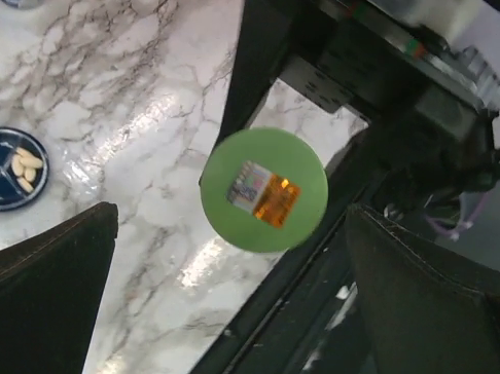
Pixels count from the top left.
- the lid seen at 263,179 real width: 5cm
